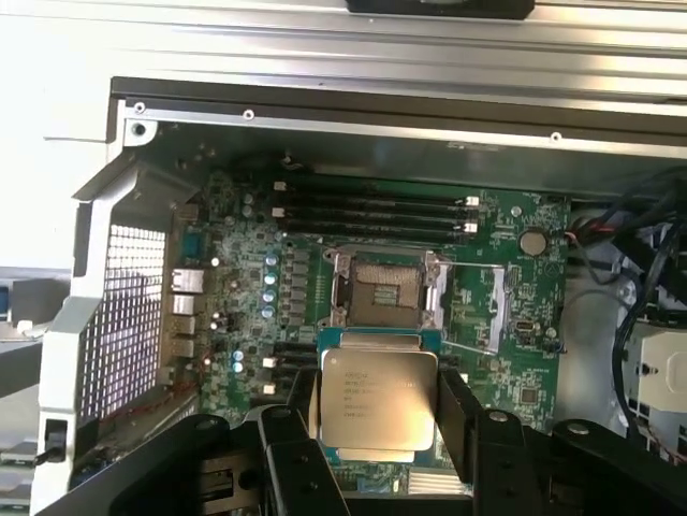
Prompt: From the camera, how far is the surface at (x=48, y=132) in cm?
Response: 19.2 centimetres.

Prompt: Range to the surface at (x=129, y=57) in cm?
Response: 36.9 centimetres.

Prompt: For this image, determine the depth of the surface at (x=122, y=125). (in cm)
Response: 19.4 centimetres.

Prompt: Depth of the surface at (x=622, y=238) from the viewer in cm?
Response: 34.3 centimetres.

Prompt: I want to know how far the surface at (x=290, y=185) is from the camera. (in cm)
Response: 33.5 centimetres.

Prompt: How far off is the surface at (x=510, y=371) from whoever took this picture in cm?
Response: 33.9 centimetres.

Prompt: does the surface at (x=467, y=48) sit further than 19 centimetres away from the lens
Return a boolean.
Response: True

